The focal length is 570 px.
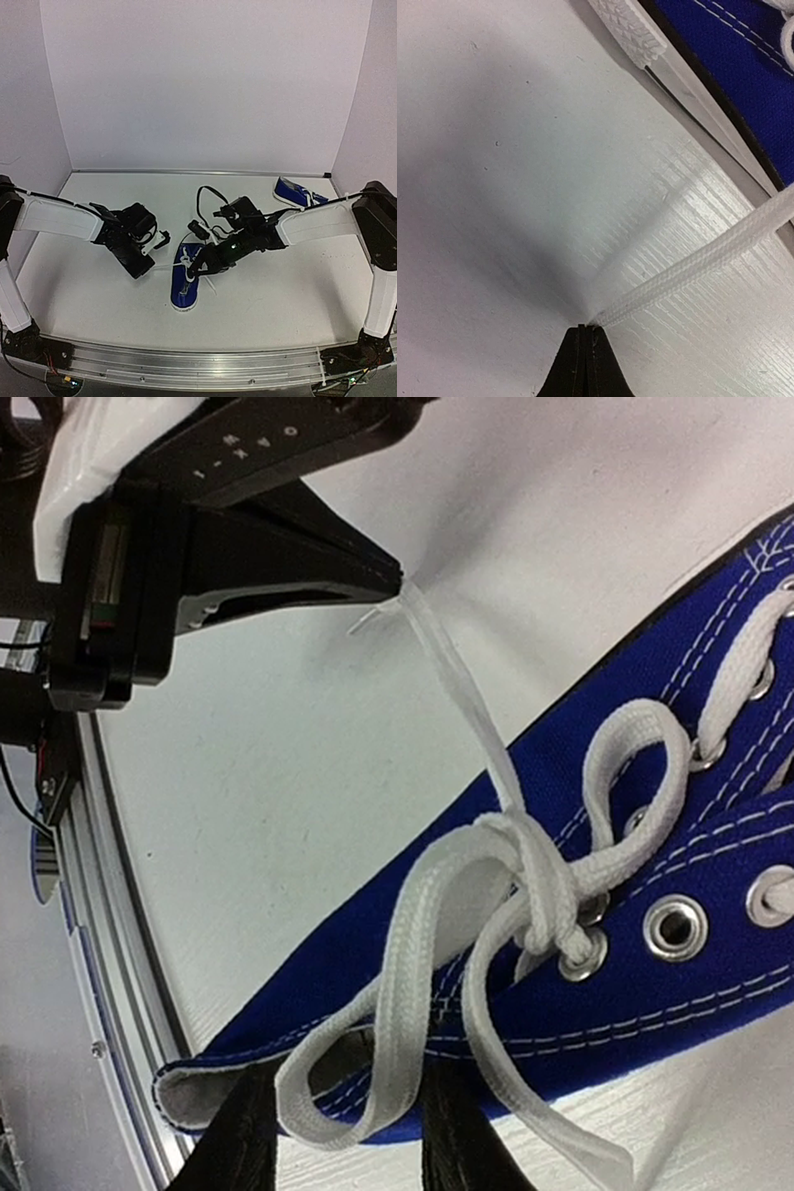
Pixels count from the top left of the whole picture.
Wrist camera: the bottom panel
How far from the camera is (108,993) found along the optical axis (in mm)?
299

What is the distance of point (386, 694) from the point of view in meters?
0.197

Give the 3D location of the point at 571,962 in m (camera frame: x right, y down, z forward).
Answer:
(0.029, 0.027, 0.087)

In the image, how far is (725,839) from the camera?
2.99 inches

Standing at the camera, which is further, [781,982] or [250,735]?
[250,735]

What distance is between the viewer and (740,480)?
0.395 ft

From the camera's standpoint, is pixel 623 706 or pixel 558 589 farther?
pixel 558 589

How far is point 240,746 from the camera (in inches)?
9.90

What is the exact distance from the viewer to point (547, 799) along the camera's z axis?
0.119 metres

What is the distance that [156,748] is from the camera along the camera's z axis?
1.012 feet

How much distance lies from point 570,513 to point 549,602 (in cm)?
3.1

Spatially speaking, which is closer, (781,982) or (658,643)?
(781,982)

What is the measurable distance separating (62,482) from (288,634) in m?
0.159

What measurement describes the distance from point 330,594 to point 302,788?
0.080 metres

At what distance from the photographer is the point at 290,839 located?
22.2 cm

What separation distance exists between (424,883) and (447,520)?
0.146 metres

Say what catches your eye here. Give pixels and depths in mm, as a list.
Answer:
- knot (536, 910): 89 mm

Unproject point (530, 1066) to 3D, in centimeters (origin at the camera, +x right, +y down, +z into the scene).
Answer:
(2.4, 4.8, 9.2)
